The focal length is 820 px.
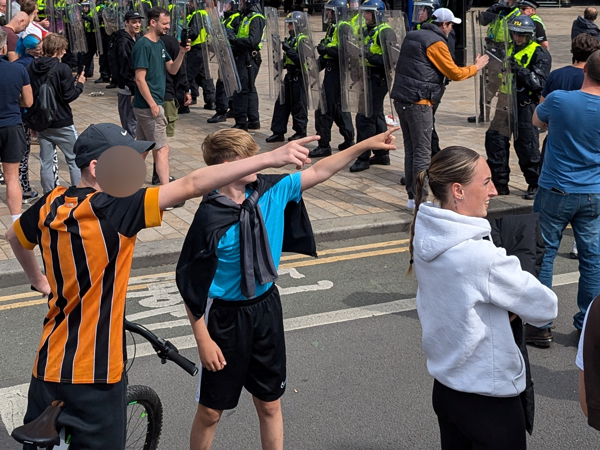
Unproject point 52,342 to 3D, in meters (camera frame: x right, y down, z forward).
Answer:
(-0.89, 0.42, 2.95)

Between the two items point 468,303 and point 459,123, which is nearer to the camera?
point 468,303

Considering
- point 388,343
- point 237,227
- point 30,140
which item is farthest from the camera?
point 30,140

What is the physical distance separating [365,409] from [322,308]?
5.24 ft

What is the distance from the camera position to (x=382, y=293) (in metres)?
6.38

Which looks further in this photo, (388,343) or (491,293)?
(388,343)

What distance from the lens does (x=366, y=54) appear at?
1020 centimetres

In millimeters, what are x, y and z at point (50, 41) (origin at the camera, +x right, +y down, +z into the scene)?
(-2478, -1823, 8198)

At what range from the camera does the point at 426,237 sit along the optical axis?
9.53 ft

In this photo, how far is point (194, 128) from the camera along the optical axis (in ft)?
43.9

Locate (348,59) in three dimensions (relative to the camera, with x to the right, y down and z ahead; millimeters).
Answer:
(616, -2108, 10407)

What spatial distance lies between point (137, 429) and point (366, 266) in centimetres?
349

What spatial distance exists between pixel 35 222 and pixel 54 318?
1.18 feet

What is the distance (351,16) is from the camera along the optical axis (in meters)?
10.3

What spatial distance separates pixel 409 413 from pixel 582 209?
1.79 m

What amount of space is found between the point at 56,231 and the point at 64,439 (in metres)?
0.74

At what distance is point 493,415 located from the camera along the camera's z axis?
2.87 meters

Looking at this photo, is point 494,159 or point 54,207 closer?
point 54,207

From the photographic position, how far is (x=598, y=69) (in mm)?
4938

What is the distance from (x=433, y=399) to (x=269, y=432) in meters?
0.91

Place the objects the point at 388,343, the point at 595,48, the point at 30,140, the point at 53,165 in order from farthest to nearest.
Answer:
1. the point at 30,140
2. the point at 53,165
3. the point at 595,48
4. the point at 388,343

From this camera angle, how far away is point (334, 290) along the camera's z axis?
6.49 metres

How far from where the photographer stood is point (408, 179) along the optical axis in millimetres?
8547
